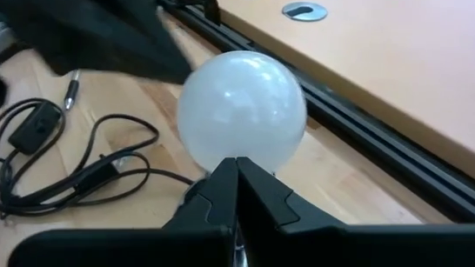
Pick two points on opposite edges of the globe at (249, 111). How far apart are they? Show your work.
Physical span ≈ 6.1 cm
Endpoints: (176, 109), (306, 113)
Span in pixels = √((306 - 176)² + (113 - 109)²) = 130 px
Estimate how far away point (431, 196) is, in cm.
22.6
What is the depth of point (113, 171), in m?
0.265
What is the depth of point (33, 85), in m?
0.379
